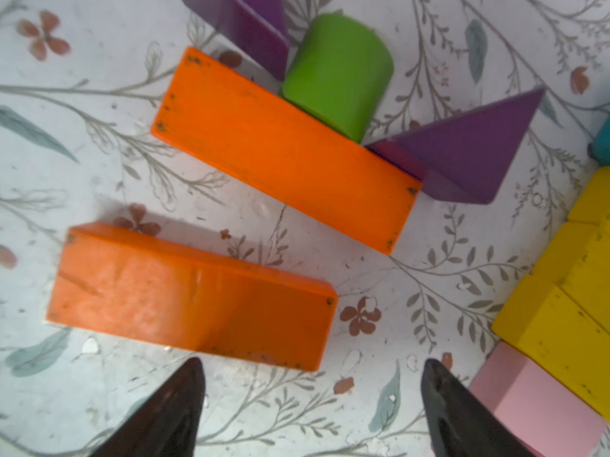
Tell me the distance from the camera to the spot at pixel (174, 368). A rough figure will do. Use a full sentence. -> The spot at pixel (174, 368) appears at a camera distance of 111 mm.
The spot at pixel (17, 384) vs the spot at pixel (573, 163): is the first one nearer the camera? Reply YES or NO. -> YES
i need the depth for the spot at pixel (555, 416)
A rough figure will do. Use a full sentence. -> The spot at pixel (555, 416) lies at roughly 124 mm from the camera.
